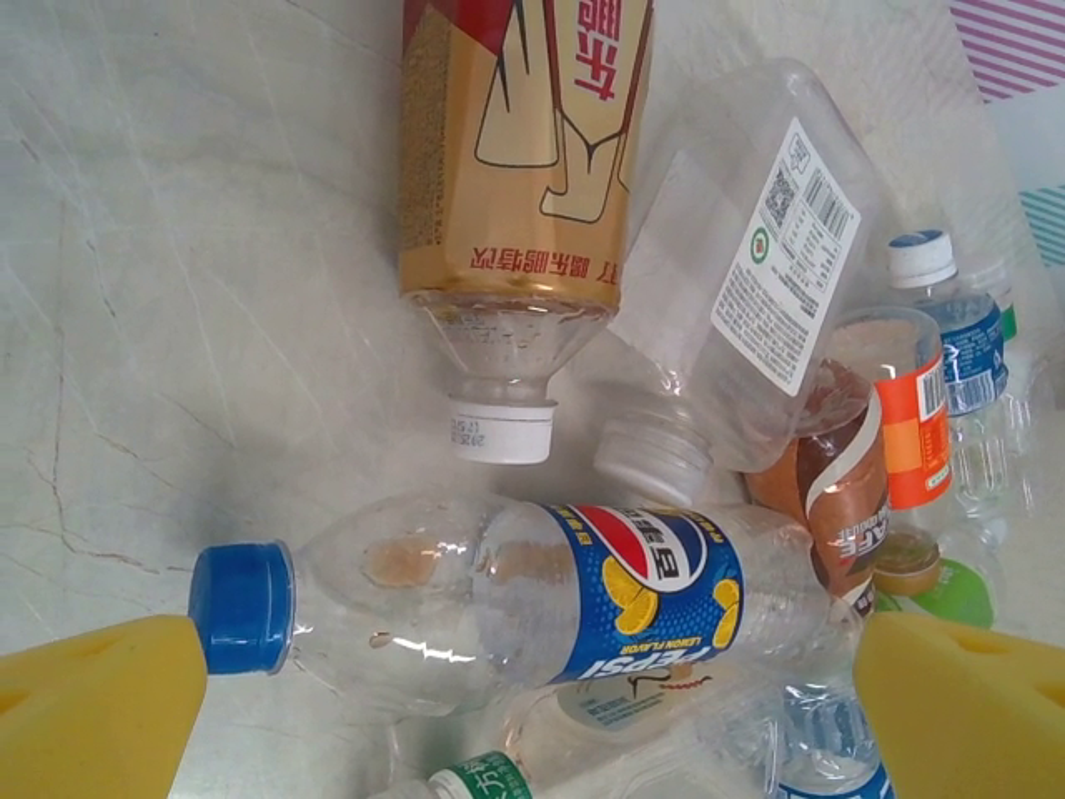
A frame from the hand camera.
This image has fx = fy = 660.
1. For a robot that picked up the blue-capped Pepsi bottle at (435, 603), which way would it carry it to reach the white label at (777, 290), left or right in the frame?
Right
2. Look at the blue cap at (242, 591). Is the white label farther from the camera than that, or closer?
Farther
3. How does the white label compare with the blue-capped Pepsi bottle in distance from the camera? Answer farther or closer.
Farther
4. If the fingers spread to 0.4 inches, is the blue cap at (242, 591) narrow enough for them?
No
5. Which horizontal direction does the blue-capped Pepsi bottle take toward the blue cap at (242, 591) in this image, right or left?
Left
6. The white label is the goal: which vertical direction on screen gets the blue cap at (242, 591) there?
Up
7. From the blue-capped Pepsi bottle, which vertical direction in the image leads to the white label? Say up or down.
Up
